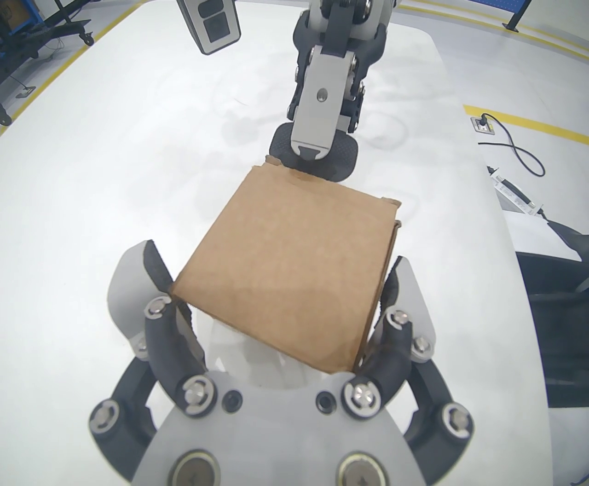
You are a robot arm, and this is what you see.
the cardboard near (291, 265) width, estimated (mm): 82
the cardboard near (291, 265) camera distance (mm): 97
